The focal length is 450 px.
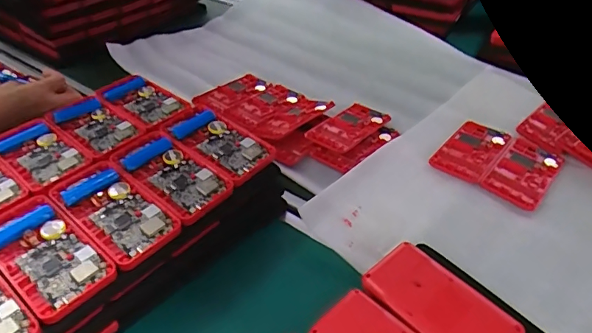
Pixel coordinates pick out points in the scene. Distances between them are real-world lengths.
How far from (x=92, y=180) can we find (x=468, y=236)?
363 mm

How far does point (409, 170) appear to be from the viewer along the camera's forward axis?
1.689ft

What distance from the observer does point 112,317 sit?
37.3 cm

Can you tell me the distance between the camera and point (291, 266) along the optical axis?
0.45m

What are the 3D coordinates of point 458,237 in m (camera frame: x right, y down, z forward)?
(0.158, 0.069, 0.439)

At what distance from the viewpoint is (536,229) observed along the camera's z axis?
1.497 ft

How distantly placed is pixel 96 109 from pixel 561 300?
0.51 meters

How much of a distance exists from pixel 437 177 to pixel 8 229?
0.42 metres

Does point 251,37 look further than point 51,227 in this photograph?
Yes

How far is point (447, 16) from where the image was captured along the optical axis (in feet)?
2.68

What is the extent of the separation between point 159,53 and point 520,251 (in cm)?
70.3

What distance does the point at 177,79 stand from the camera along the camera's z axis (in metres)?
0.91

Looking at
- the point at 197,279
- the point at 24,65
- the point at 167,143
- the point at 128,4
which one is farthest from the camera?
the point at 128,4

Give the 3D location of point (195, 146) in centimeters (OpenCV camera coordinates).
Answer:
(-10.5, -2.1, 46.9)

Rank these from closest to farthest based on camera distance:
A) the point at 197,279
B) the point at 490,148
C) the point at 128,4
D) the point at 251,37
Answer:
the point at 197,279
the point at 490,148
the point at 128,4
the point at 251,37

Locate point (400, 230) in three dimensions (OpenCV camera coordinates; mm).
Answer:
(106, 65, 456)

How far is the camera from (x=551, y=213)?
0.47m

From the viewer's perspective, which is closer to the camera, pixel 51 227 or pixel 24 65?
pixel 51 227

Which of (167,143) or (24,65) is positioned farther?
(24,65)

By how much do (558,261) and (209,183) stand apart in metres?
0.34

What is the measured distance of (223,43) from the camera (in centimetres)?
91.9

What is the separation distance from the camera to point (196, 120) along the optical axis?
0.49 metres

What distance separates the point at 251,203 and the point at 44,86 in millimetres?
347
